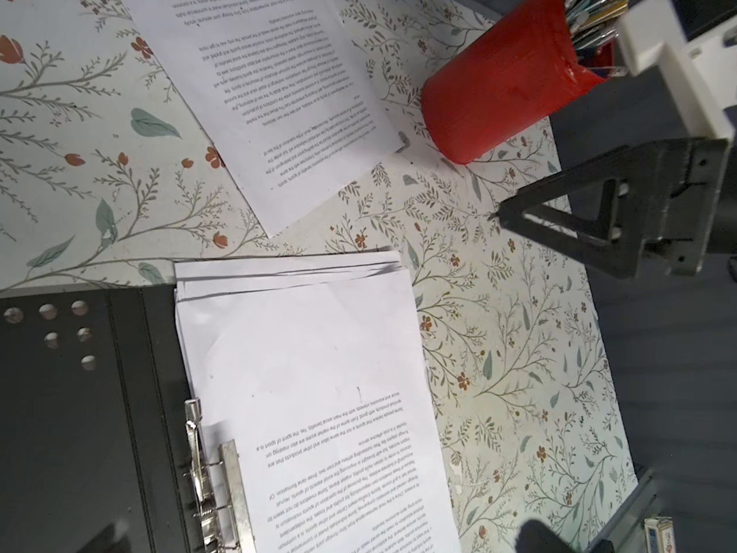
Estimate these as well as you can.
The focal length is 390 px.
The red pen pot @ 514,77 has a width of 9.7 centimeters.
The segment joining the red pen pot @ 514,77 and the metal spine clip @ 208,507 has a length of 42.9 centimeters.
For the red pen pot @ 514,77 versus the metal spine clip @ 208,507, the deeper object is the red pen pot.
